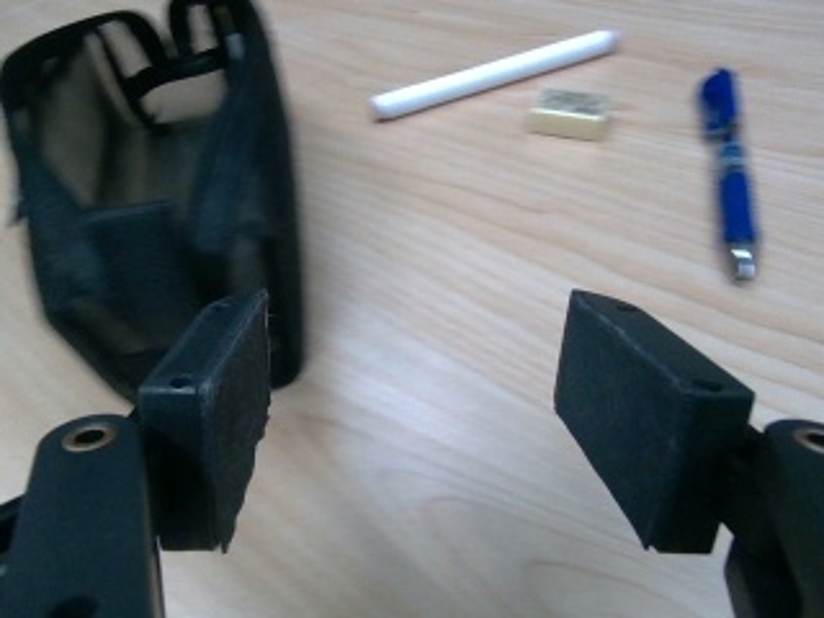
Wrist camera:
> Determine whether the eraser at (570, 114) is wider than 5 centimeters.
nope
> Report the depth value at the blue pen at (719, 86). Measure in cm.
From where the picture was taken, the blue pen at (719, 86) is about 26.0 centimeters away.
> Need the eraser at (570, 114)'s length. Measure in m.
End to end, the eraser at (570, 114) spans about 0.034 meters.
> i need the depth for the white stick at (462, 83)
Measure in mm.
The distance from the camera to the white stick at (462, 83) is 289 millimeters.
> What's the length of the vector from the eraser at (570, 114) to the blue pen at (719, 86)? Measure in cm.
Measured point to point, the eraser at (570, 114) and the blue pen at (719, 86) are 7.5 centimeters apart.
